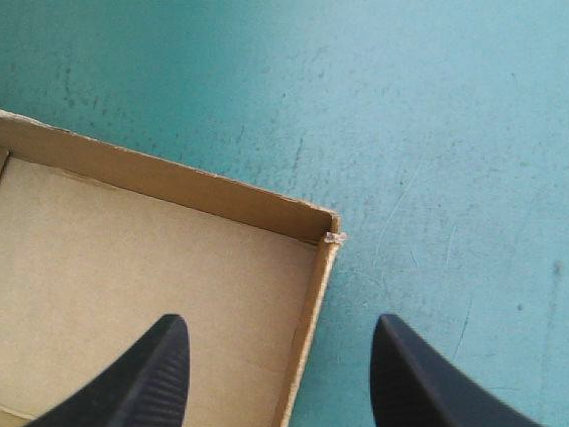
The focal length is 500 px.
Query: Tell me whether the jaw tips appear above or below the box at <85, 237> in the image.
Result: below
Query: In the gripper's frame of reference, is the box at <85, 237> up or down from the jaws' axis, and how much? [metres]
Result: 0.074 metres down
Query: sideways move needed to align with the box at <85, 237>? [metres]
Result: 0.143 metres left
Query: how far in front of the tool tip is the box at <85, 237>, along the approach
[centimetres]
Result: 24.5 centimetres
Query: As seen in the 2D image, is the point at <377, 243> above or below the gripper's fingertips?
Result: above
